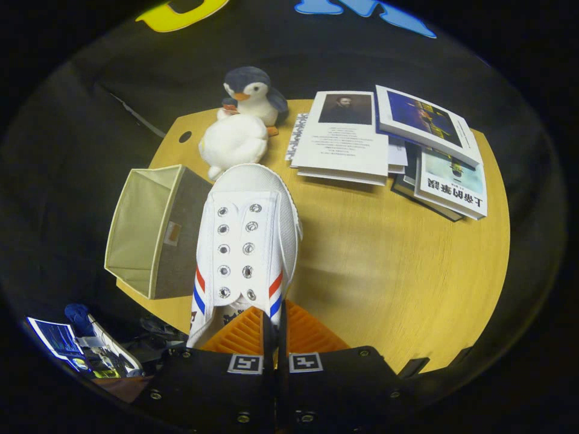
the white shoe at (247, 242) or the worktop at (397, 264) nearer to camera the white shoe
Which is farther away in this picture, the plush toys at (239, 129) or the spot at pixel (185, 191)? the plush toys at (239, 129)
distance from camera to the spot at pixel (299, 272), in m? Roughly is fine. about 0.36 metres
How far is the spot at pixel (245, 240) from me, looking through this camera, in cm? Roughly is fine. about 13 centimetres
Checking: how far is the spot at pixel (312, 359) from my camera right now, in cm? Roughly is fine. about 6 centimetres
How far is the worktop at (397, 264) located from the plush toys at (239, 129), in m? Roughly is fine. about 0.44 metres
